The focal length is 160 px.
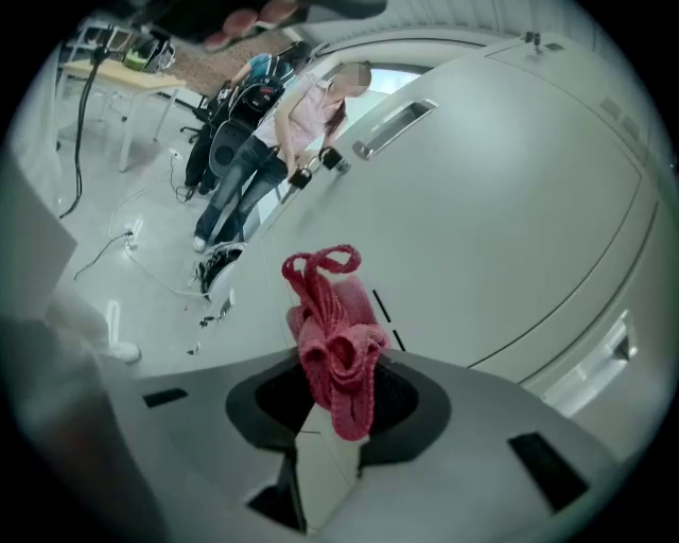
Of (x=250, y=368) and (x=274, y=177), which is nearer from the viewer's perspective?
(x=250, y=368)

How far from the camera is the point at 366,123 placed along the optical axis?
6.59 inches

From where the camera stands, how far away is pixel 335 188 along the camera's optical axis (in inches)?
6.90

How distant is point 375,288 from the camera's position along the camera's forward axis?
0.426 feet

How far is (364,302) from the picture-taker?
0.11m

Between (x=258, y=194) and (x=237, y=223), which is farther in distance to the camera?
(x=237, y=223)

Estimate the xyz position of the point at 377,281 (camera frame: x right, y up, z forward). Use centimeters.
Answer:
(3.1, -1.1, 13.0)

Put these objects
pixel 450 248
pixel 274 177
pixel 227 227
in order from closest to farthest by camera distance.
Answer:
pixel 450 248
pixel 274 177
pixel 227 227

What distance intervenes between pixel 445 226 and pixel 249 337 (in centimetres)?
30.4

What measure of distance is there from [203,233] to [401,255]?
1.43 metres

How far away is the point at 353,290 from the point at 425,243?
65 mm

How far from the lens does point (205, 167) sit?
3.648ft

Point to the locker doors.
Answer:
(509, 222)

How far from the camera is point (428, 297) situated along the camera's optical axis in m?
0.10

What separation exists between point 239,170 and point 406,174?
3.377ft

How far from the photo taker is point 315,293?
0.327 ft

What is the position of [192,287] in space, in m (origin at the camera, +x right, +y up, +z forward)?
(-1.015, -0.134, 0.875)

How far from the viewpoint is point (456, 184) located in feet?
0.34
